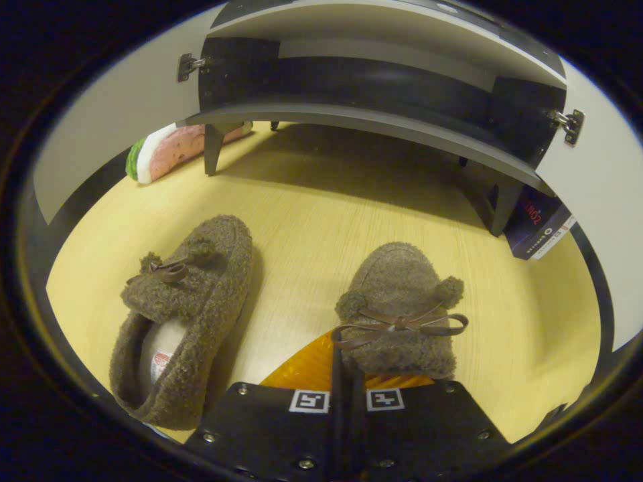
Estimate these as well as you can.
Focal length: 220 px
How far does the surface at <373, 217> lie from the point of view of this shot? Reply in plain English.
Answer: The surface at <373, 217> appears at a camera distance of 259mm.
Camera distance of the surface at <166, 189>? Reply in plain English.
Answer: Along the camera's viewing axis, the surface at <166, 189> is 291mm out.
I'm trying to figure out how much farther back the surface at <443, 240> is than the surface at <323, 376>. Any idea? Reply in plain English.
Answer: The difference in camera distance, the surface at <443, 240> minus the surface at <323, 376>, is 156mm.
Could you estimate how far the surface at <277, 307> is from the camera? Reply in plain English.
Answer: Along the camera's viewing axis, the surface at <277, 307> is 176mm out.
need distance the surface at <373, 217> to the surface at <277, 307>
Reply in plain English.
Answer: The surface at <373, 217> and the surface at <277, 307> are 165mm apart.
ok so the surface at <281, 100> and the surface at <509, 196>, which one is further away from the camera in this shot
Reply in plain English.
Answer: Ranking the surface at <281, 100> and the surface at <509, 196> by depth, the farther comes out as the surface at <281, 100>.
